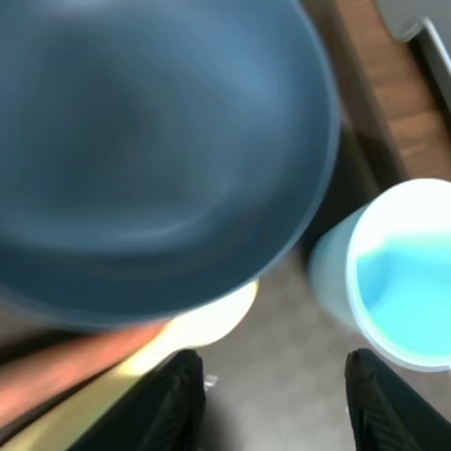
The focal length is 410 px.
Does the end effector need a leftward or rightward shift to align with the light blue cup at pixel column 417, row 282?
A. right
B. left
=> A
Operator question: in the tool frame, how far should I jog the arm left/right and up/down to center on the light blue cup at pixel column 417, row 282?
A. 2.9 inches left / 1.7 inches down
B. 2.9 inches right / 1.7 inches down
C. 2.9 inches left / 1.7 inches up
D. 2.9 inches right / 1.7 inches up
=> B
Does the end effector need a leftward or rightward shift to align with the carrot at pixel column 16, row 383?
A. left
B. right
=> A
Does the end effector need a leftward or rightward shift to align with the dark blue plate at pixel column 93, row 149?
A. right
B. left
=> B
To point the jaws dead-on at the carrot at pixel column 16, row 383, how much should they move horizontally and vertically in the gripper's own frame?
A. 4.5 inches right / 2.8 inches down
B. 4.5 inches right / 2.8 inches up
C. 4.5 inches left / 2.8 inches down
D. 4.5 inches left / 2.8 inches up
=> C
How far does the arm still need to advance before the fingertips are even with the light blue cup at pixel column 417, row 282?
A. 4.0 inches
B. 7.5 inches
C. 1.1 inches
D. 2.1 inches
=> A
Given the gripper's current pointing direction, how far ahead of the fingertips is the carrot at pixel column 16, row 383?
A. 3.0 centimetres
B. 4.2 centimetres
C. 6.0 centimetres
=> C
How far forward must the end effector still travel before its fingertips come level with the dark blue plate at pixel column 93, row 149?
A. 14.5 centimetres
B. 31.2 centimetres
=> A
